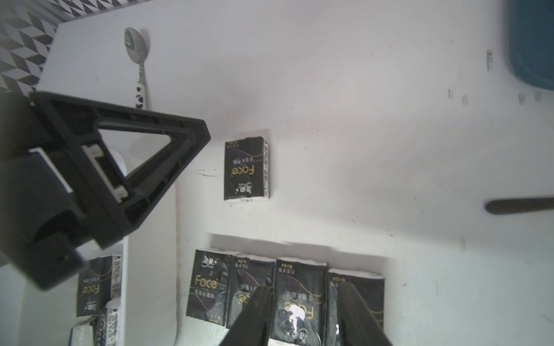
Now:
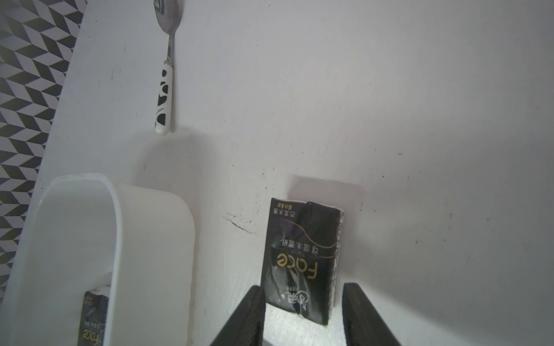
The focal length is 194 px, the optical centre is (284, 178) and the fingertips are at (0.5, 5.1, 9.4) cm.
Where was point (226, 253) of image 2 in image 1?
[200, 195]
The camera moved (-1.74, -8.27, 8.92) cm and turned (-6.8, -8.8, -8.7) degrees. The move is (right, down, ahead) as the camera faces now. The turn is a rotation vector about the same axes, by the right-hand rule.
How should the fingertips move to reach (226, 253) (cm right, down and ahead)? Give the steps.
In image 1: (200, 195)
Lens distortion: small
With the camera's turn undone = (200, 195) rotated by (6.8, 8.8, 8.7) degrees = (234, 162)
Disparity in y = 162 − 253 = -91 px
Pixels from centre = 162 − 178 = -16 px
Depth = (focal length × move down − pixels from centre × move ahead) / disparity = (194 × (-8.27) − (-16) × 8.92) / (-91) = (-1604.38 − (-142.72)) / (-91) = -1461.66 / (-91) = 16.1 cm
Right of the camera ≈ -4.8 cm
Down from the camera ≈ 5.8 cm
Offset = (right, down, depth) − fingertips = (-4.8, 5.8, 16.1) − (0.5, 5.1, 9.4) = (-5.3, 0.7, 6.7) cm
Is that point where the fingertips would close? no
